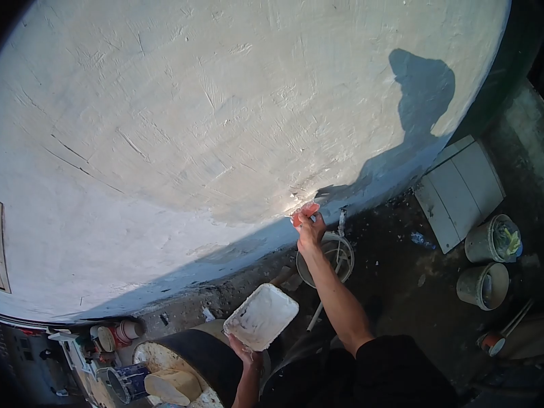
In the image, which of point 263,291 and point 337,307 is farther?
point 263,291

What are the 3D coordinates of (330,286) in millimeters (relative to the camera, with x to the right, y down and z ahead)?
(131, 189, 438)

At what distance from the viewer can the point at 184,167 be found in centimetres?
30.8

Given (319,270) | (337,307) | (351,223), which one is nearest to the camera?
(337,307)

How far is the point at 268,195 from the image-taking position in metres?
0.526

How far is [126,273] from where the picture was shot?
0.608 meters

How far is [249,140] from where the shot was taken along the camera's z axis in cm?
31.6

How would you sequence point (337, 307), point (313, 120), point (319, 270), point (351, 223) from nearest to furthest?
point (313, 120) → point (337, 307) → point (319, 270) → point (351, 223)

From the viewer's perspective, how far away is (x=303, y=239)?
0.516 metres

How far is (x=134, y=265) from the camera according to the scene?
57.7 centimetres

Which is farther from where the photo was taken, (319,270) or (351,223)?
(351,223)

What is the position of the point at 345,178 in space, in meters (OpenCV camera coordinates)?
(0.229, -0.081, 0.617)

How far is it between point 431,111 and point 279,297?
692mm

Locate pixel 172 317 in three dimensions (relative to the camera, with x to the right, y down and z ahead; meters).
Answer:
(-0.994, 1.110, 1.667)

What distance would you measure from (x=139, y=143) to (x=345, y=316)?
0.484 metres

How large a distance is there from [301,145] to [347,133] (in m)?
0.113

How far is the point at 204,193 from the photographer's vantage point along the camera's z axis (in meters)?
0.400

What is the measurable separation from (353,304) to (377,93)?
43.7cm

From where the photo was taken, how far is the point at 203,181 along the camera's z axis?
0.368m

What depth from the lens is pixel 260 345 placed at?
0.447 meters

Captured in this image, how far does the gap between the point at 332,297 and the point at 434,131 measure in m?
0.688

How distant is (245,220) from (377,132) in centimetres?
44.0
